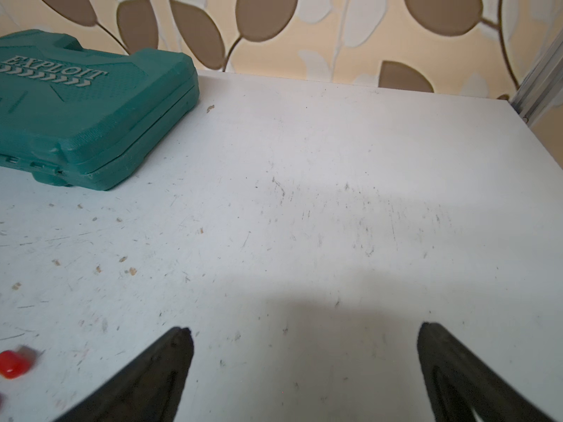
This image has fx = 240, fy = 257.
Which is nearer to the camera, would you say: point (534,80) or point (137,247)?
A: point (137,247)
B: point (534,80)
A: point (137,247)
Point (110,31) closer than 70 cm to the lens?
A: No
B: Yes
B: Yes
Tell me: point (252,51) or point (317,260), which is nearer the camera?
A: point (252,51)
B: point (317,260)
B: point (317,260)
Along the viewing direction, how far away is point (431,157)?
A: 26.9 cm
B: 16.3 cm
A: 26.9 cm
